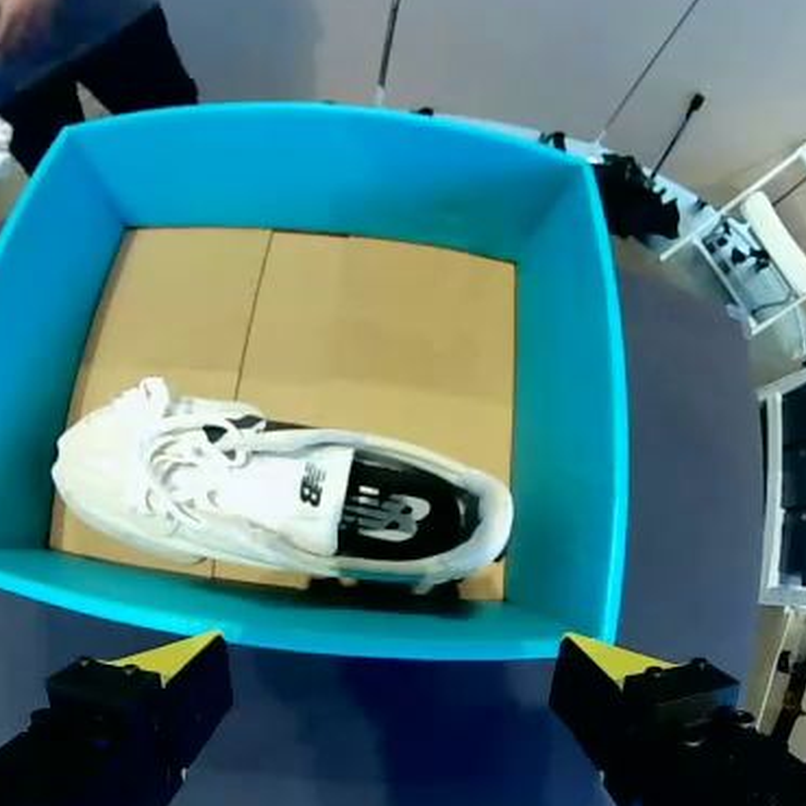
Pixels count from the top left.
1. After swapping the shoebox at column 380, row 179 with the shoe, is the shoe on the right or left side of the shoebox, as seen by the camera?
right
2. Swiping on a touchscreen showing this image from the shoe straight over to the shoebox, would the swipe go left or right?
right
